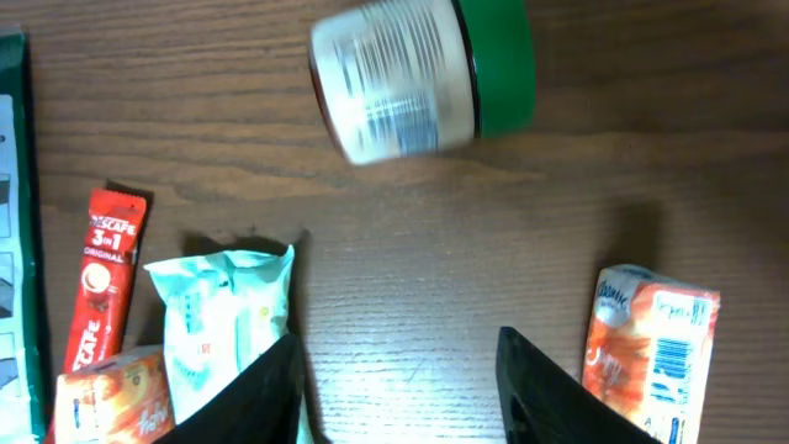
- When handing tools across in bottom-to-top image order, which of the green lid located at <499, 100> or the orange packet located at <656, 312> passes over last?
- The green lid
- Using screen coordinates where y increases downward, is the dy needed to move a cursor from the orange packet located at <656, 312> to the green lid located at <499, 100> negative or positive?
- Negative
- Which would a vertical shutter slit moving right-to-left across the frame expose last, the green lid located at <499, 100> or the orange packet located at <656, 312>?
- The green lid
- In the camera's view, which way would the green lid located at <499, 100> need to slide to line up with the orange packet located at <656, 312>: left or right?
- Right
